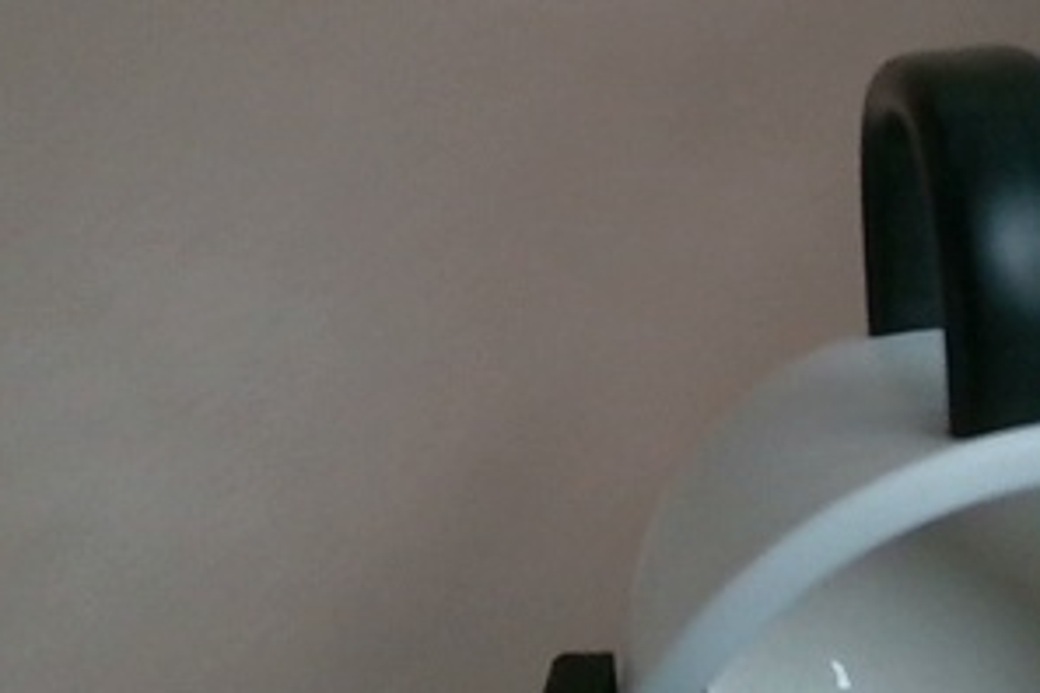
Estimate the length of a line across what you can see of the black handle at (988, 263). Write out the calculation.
Actual size ≈ 3.7 cm
Edges: (965, 51), (1006, 427)
Apparent size = √((1006 − 965)² + (427 − 51)²) = 378 px
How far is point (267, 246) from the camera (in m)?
0.42
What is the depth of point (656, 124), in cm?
42.1
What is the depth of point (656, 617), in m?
0.13
